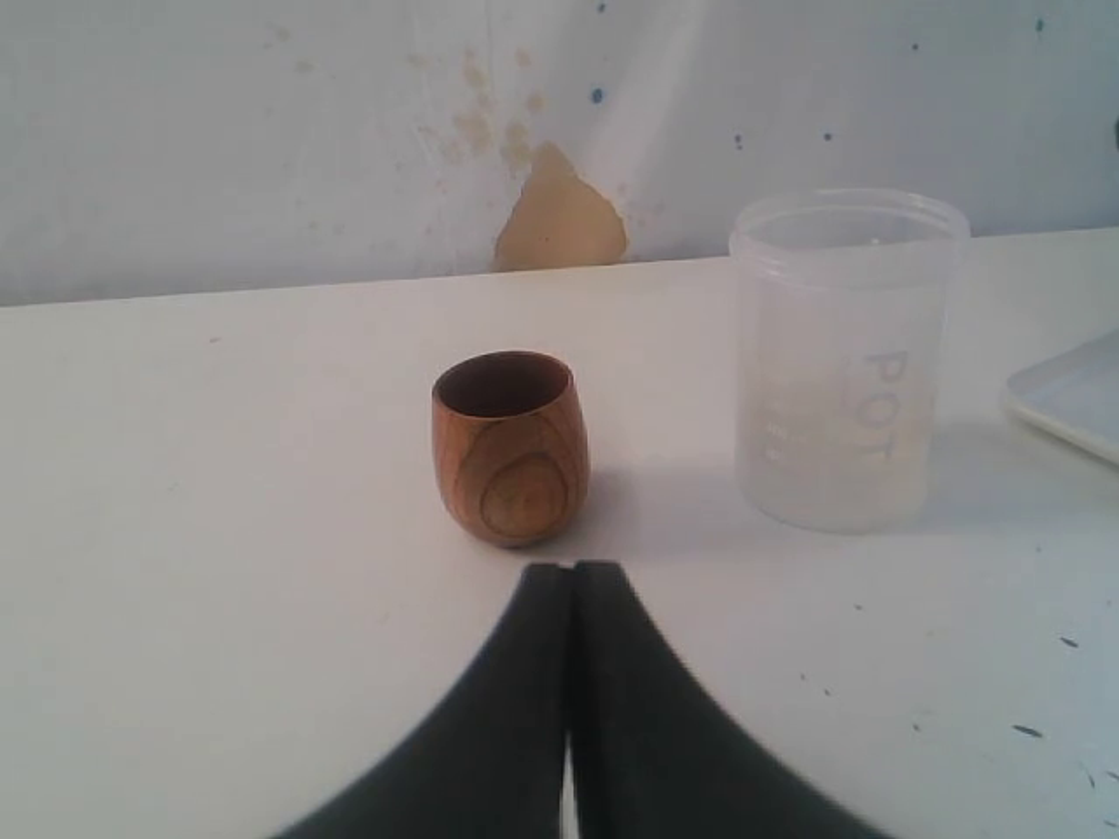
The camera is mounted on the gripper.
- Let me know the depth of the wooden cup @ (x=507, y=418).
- 14.5 inches
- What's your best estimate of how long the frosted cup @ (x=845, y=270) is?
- 6.4 inches
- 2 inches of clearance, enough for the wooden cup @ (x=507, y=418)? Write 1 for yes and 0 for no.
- 0
